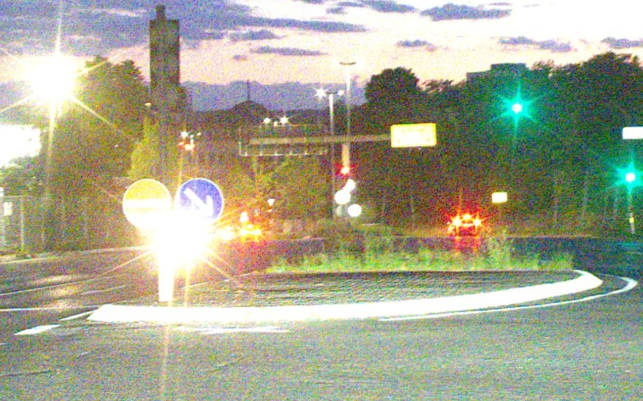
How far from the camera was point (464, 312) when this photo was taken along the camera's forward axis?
27950 mm

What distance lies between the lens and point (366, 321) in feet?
85.5

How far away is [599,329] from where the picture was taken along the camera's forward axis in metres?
24.9

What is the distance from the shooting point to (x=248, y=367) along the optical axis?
20.6m

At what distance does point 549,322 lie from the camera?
25844mm

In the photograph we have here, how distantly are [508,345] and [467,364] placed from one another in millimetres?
2183

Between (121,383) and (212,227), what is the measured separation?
11.6 m

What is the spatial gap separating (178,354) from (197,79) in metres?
7.51

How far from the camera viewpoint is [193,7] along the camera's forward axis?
92.9ft

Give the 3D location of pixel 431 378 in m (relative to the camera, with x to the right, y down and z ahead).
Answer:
(0.90, 1.45, 19.26)

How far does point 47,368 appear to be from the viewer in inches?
806

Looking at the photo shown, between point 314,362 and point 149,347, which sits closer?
point 314,362

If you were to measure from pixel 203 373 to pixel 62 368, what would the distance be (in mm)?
1454

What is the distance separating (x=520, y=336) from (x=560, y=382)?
4.88 meters

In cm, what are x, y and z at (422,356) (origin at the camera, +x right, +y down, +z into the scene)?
(93, 142, 2155)

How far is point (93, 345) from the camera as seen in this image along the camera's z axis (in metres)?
23.4

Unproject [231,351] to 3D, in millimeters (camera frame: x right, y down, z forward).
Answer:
(-850, 1422, 22311)

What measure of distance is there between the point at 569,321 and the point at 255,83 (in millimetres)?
4967

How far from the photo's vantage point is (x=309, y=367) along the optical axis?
20.6m
